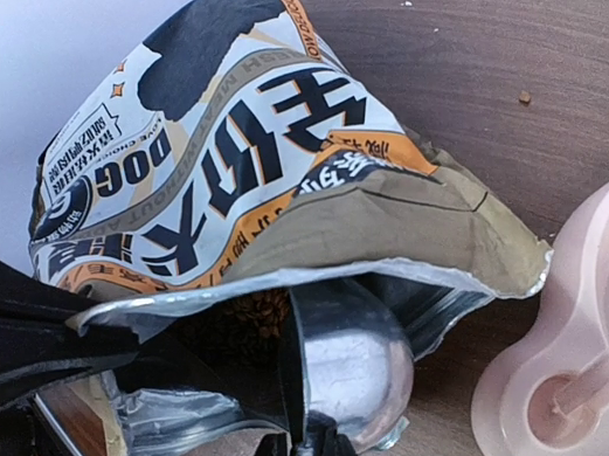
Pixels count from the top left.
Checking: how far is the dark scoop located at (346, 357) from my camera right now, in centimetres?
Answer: 9.5 cm
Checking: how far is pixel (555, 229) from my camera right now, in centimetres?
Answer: 21.0 cm
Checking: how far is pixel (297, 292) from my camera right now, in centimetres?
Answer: 10.5 cm
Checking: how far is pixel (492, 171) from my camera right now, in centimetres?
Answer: 24.3 cm
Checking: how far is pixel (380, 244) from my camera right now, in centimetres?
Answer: 9.2 cm
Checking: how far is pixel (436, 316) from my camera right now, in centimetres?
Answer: 12.2 cm
